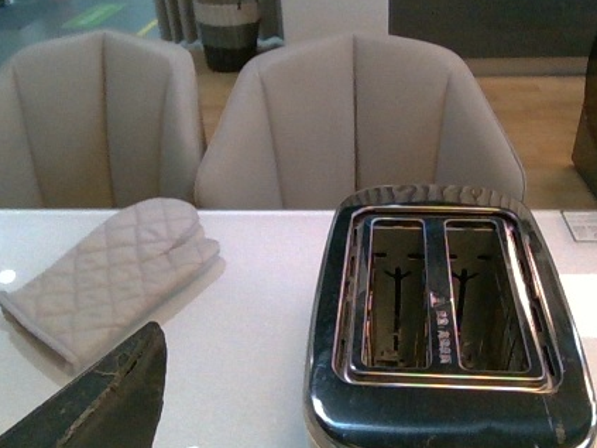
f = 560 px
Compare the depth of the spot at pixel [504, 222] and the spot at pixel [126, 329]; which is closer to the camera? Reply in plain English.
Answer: The spot at pixel [504, 222] is the nearer one.
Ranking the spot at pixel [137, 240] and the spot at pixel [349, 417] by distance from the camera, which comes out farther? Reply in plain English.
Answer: Farther: the spot at pixel [137, 240]
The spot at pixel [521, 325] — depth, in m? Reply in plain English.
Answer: It's about 0.317m away.
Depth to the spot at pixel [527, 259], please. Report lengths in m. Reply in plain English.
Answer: Roughly 0.363m from the viewpoint.
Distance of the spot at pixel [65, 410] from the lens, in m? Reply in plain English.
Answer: Approximately 0.078m.
